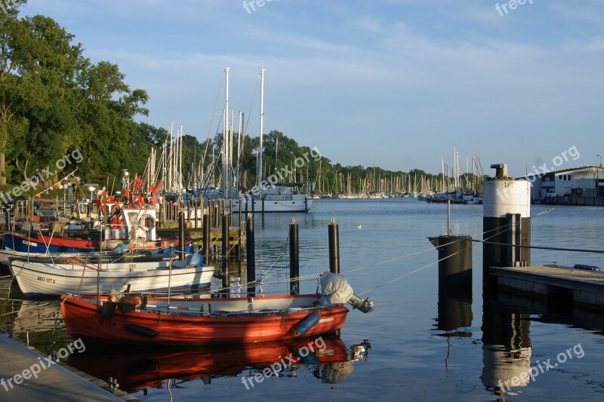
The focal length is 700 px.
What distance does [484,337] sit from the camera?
19547 millimetres

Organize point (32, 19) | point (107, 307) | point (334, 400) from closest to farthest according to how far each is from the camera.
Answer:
point (334, 400) < point (107, 307) < point (32, 19)

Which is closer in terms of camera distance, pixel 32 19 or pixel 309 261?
pixel 309 261

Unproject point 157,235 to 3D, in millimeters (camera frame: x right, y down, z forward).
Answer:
(-8462, 2033, 40906)

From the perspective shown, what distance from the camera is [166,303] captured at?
19.2m

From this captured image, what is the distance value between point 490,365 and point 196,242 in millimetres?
27704

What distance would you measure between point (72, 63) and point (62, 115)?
11.2m

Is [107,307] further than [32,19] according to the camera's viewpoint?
No

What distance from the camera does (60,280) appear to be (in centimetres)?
2459

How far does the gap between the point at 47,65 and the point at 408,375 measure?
197 ft

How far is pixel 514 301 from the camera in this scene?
22469 mm

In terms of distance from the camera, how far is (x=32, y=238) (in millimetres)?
33625

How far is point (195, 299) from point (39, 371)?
7.67 meters

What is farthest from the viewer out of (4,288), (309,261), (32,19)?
(32,19)

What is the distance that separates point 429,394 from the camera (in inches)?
570

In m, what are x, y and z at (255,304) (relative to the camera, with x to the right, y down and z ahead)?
(-1.31, 2.93, 19.78)

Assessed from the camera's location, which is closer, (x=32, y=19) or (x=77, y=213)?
(x=77, y=213)

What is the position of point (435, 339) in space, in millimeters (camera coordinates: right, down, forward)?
(3697, 3854, 19391)

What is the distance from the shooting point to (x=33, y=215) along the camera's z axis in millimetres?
42938

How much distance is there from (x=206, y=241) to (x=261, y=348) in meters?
18.3

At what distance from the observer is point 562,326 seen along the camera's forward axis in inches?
797

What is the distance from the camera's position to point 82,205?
4859 cm

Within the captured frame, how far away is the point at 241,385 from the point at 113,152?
65.7 metres
